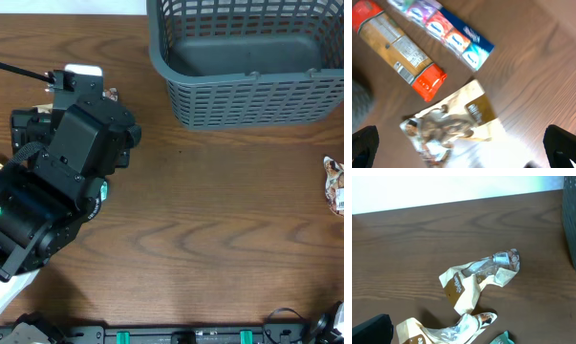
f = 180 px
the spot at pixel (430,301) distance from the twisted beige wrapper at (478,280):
14.6 centimetres.
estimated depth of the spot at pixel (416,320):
43.1 centimetres.
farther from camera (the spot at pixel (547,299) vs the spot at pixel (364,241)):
The spot at pixel (364,241).
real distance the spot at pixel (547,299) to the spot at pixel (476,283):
17.1 centimetres.
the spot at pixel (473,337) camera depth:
41.8 centimetres.
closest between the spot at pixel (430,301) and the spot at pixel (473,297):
The spot at pixel (473,297).
